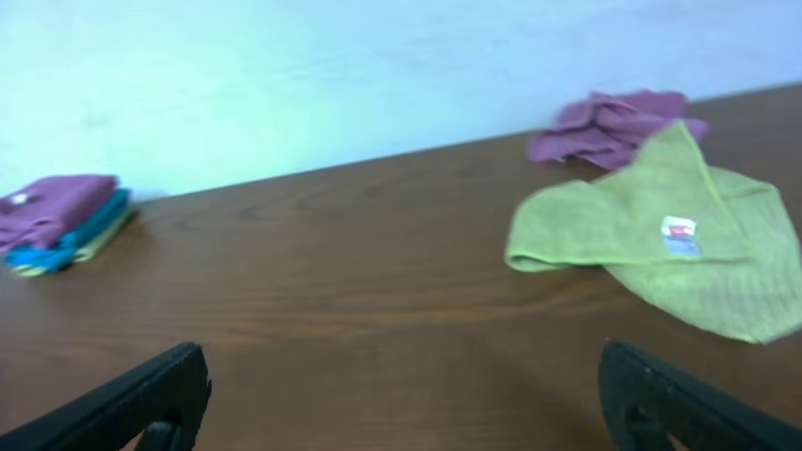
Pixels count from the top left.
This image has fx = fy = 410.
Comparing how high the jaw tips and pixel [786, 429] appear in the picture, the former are higher.
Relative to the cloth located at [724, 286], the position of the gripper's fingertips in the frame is lower.
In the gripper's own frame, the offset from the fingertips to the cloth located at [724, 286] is 24.2 centimetres to the right, 9.5 centimetres down and 18.3 centimetres forward.
